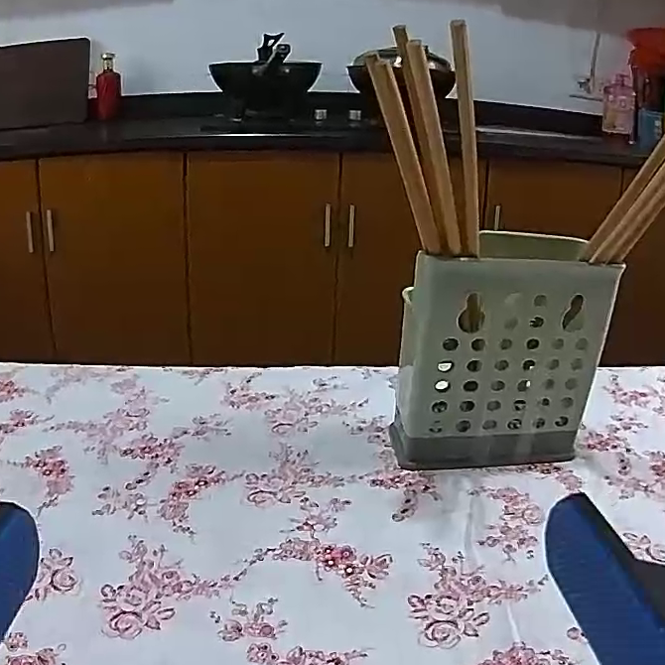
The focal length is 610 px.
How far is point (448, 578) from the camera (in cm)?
29.2
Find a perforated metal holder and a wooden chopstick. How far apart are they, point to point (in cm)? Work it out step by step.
Perforated metal holder: pixel (501, 343), depth: about 35.7 cm
Wooden chopstick: pixel (380, 70), depth: about 26.7 cm
Difference in the image plane: about 15.5 cm
Depth difference = 35.7 - 26.7 = 9.0 cm
Straight-line distance = sqrt(difference in the image plane^2 + depth difference^2) = sqrt(15.5^2 + 9.0^2) = 17.9 cm
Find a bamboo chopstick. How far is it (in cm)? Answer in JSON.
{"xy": [424, 106], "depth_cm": 27.1}
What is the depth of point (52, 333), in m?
1.578
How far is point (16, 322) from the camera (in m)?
1.558
